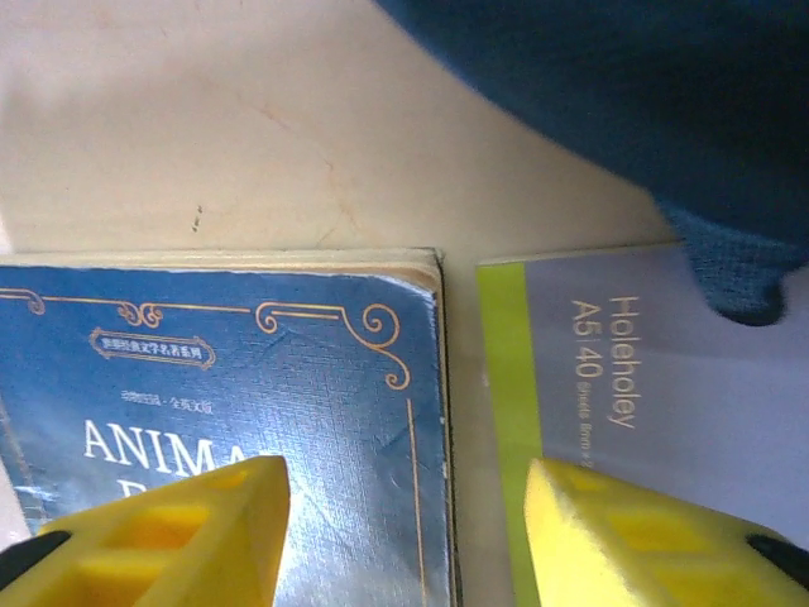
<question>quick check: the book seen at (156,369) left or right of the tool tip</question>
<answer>left</answer>
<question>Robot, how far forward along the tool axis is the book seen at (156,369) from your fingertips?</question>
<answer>around 1.2 in</answer>
